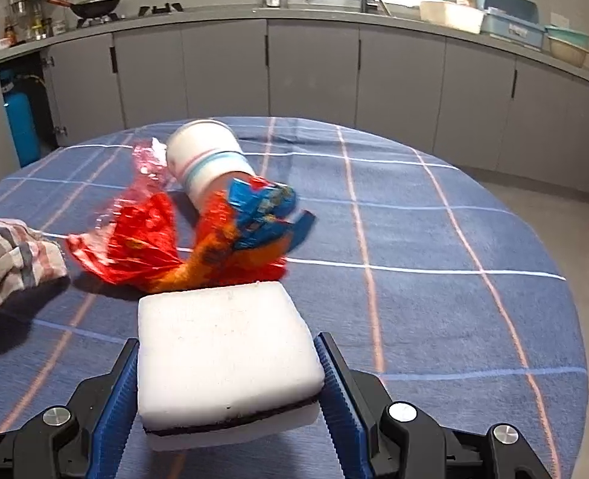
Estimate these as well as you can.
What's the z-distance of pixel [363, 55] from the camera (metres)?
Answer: 1.597 metres.
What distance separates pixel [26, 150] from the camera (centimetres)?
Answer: 165.6 centimetres.
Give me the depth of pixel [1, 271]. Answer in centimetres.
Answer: 15.5 centimetres.
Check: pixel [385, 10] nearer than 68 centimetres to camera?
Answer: No.
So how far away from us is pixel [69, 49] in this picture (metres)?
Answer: 1.590 metres.
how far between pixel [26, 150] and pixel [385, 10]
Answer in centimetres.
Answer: 210.3 centimetres.
